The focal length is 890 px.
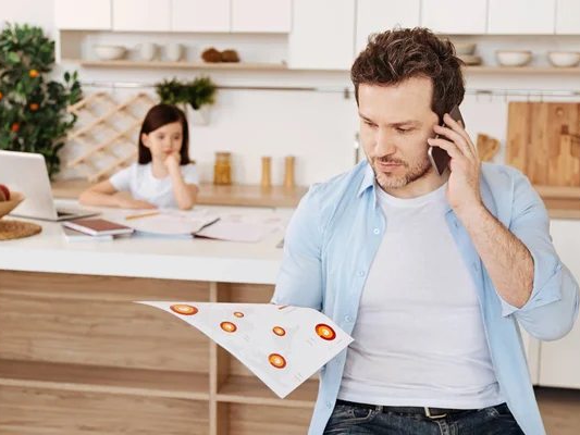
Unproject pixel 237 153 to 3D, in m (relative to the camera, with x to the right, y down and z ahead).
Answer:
(-0.26, -0.31, 4.40)

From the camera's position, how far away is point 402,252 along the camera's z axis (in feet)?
5.58

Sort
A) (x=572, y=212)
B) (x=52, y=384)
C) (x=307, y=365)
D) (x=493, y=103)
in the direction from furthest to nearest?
(x=493, y=103) → (x=572, y=212) → (x=52, y=384) → (x=307, y=365)

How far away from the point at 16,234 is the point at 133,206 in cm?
72

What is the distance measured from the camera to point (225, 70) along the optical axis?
14.2 feet

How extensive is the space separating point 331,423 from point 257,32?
2.68m

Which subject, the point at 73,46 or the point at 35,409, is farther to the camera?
the point at 73,46

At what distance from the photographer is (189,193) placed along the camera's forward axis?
3493 millimetres

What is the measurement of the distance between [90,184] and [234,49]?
0.95 m

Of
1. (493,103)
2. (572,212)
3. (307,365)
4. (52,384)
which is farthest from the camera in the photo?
(493,103)

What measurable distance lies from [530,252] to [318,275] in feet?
1.39

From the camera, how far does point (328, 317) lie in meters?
1.73

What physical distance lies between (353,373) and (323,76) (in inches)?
109

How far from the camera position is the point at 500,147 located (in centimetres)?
413

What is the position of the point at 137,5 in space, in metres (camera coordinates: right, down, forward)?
(-0.70, -0.98, 4.12)

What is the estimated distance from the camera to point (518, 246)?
154 cm

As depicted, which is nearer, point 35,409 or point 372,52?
point 372,52

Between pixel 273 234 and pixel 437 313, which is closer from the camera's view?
pixel 437 313

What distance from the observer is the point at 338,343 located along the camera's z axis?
1.54 m

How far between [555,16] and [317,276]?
2477mm

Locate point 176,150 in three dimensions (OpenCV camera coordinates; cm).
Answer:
(-47, -28, 368)

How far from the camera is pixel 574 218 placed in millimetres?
3526

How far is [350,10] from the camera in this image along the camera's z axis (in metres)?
3.90
